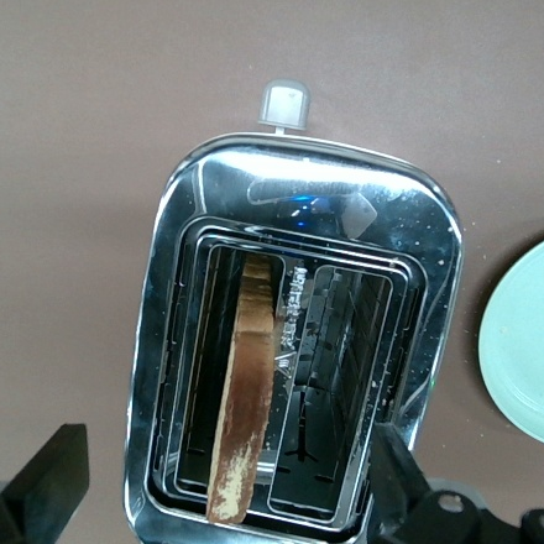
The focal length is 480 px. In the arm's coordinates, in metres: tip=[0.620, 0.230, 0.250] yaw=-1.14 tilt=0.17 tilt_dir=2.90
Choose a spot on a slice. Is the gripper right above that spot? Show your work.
Slice: at (245, 408)
Where the gripper would land: (245, 384)
Error right in the image ≈ 0.000 m
Error up in the image ≈ -0.009 m
Image right, in the arm's axes = (cos(yaw), sin(yaw)) = (cos(-1.14), sin(-1.14)) = (0.418, -0.909)
Image up, in the arm's axes = (-sin(yaw), cos(yaw)) = (0.909, 0.418)
Move = error right × image right + error up × image up = 0.000 × (0.418, -0.909) + (-0.009) × (0.909, 0.418) = (-0.008, -0.004) m
New position = tip + move = (0.620, 0.230) + (-0.008, -0.004) = (0.612, 0.226) m
Distance to move = √((-0.008)² + (-0.004)²) = 0.009 m
Lined up (within 0.02 m)? 0.009 < 0.02, so yes
